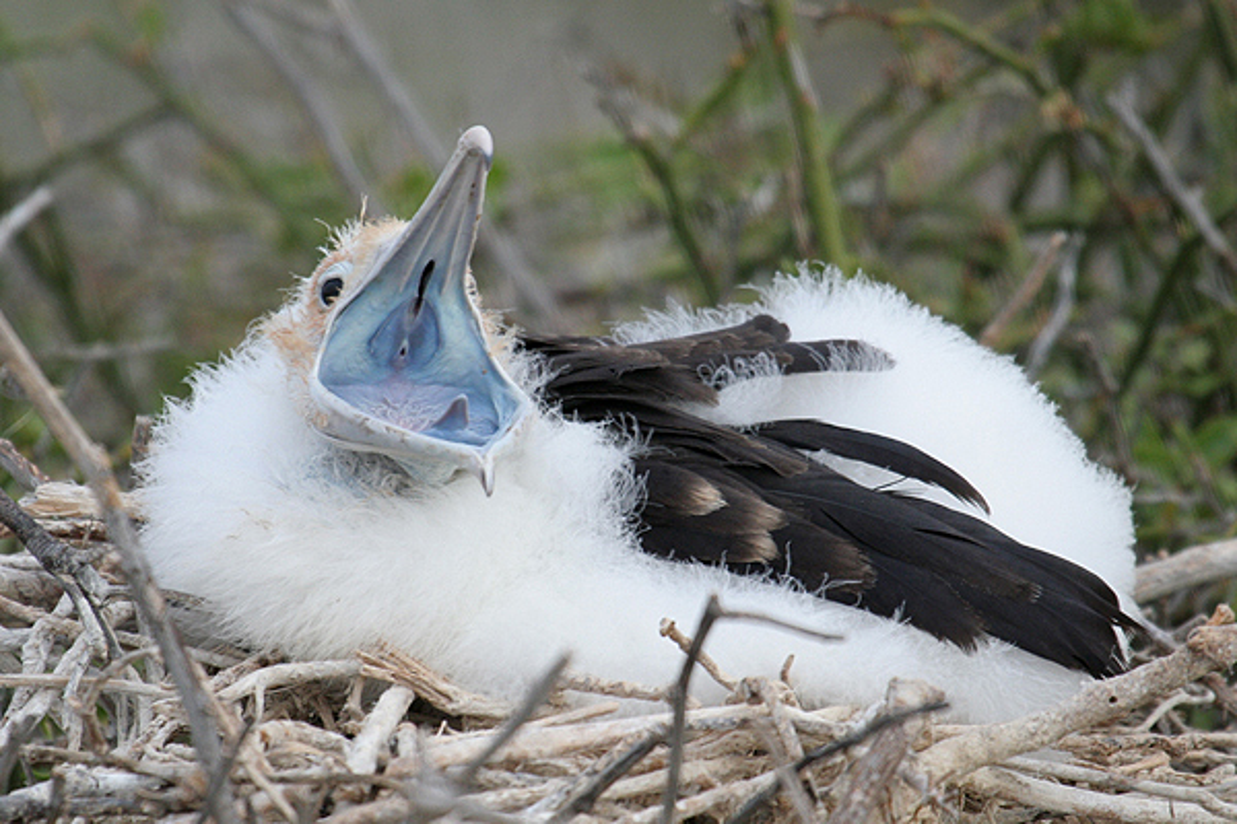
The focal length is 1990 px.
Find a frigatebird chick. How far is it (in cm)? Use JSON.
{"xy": [638, 483], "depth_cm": 59.6}
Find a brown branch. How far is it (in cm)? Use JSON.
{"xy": [1023, 291], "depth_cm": 79.1}
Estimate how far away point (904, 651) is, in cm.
56.7
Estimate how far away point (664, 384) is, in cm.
62.4
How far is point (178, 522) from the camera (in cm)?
61.2
